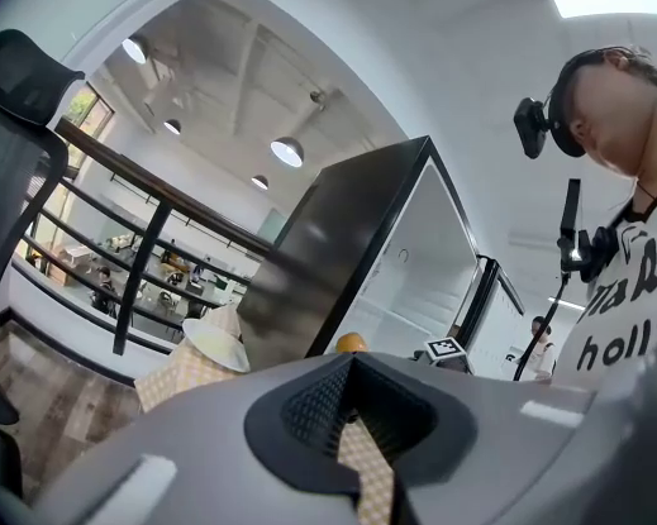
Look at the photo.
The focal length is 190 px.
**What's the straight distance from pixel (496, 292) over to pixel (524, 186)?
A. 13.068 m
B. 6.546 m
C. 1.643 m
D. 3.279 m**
D

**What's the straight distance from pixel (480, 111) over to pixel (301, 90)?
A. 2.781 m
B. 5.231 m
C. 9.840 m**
A

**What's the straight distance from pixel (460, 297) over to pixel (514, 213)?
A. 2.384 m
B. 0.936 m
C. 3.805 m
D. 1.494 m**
C

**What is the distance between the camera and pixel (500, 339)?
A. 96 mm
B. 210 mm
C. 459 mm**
C

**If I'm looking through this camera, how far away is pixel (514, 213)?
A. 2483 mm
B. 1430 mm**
A

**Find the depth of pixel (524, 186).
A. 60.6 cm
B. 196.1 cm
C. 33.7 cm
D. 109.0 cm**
B

